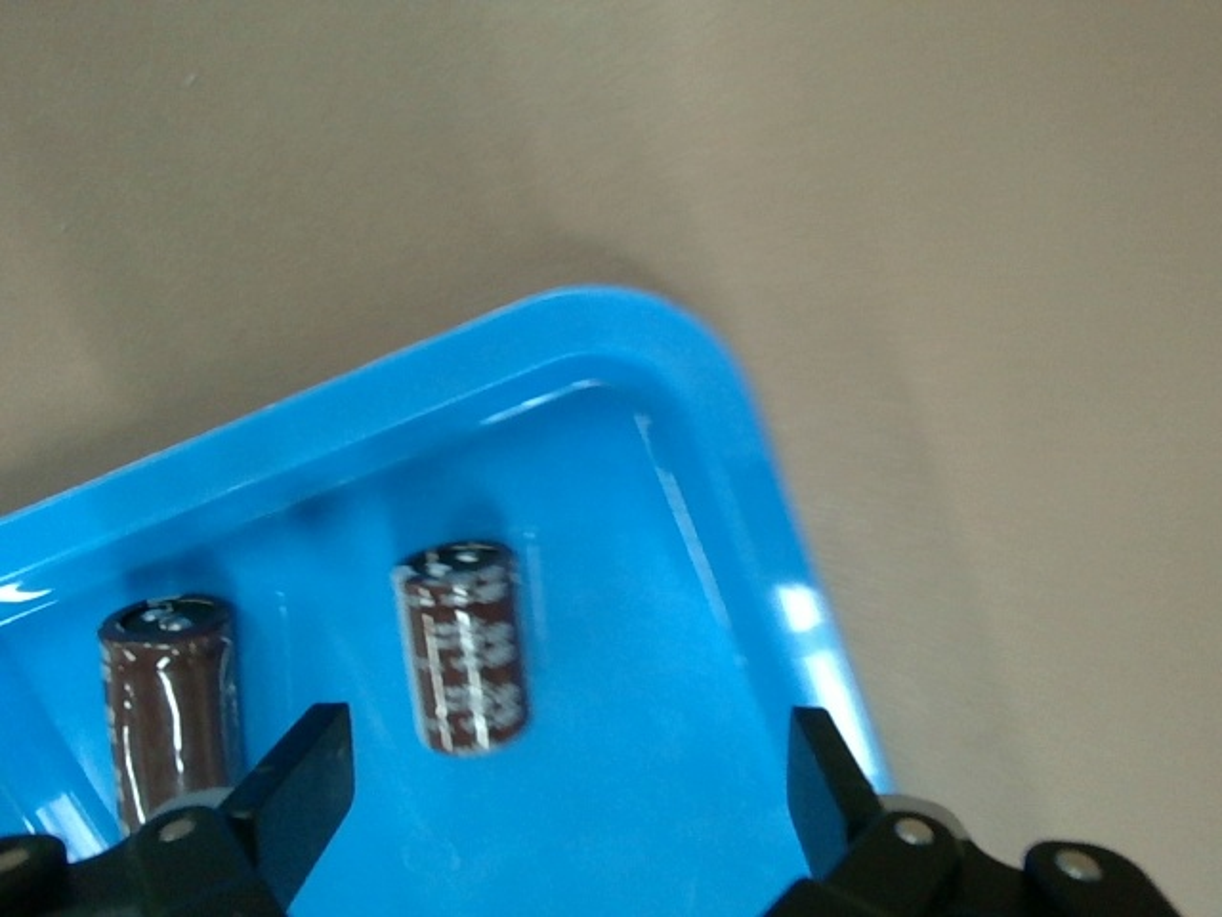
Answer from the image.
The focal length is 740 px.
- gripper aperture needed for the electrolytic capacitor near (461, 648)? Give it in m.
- 0.03 metres
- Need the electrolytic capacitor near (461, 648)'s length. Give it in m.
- 0.05 metres
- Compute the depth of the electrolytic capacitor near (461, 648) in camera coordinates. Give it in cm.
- 17 centimetres
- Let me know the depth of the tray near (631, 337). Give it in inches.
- 6 inches
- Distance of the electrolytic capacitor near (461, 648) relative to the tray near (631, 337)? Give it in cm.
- 8 centimetres
